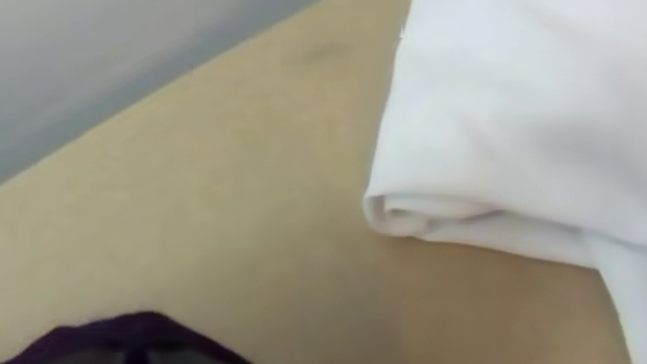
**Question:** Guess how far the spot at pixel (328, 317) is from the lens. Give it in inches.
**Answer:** 9.9 inches.

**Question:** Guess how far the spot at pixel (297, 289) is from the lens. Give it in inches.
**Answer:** 10.3 inches.

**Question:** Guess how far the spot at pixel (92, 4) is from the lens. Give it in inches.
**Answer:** 16.4 inches.

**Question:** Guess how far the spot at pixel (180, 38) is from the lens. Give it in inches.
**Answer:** 18.6 inches.

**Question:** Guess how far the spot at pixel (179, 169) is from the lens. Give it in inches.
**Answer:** 12.6 inches.

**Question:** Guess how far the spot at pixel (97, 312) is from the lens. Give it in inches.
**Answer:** 11.6 inches.

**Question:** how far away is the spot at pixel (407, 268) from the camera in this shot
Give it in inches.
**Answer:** 9.8 inches.

